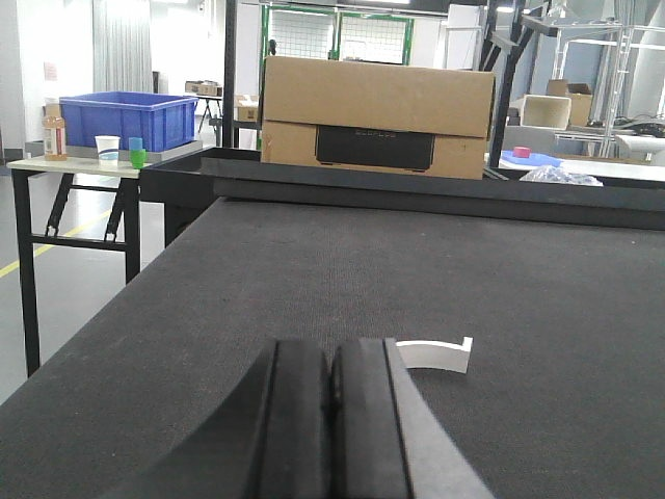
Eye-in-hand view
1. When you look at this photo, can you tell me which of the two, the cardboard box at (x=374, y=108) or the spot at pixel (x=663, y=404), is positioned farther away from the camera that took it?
The cardboard box at (x=374, y=108)
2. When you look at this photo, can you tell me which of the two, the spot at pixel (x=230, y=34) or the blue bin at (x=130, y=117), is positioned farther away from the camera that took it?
The spot at pixel (x=230, y=34)
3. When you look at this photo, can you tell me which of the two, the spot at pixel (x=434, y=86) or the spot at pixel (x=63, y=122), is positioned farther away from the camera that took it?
The spot at pixel (x=63, y=122)
